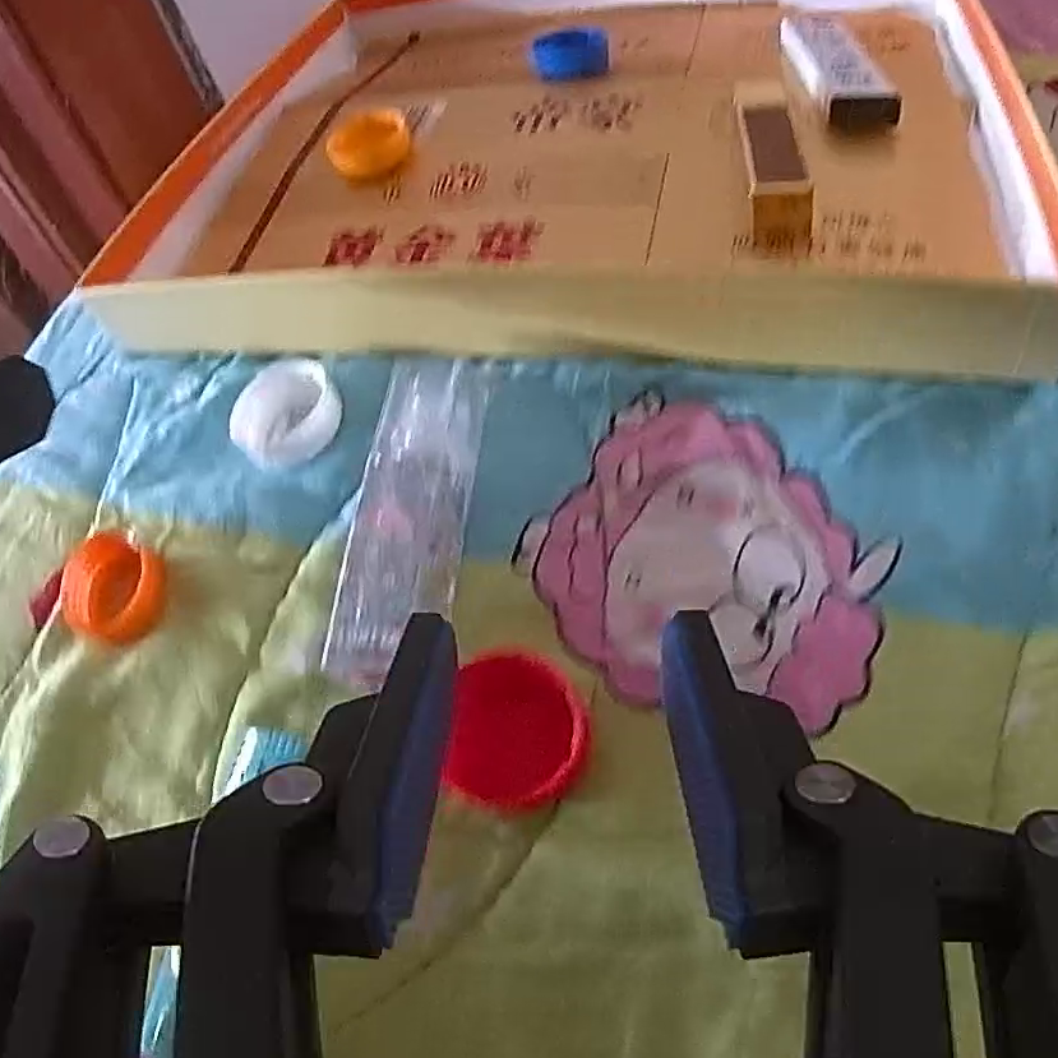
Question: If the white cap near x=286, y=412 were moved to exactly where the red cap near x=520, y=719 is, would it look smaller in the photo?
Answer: no

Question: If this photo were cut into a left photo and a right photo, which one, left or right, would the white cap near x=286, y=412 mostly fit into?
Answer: left

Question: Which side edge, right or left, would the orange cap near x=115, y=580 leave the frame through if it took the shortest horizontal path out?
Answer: left

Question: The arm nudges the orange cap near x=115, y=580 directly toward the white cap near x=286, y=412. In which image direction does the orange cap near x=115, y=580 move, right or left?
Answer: right

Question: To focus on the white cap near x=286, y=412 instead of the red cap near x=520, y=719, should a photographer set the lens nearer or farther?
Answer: farther

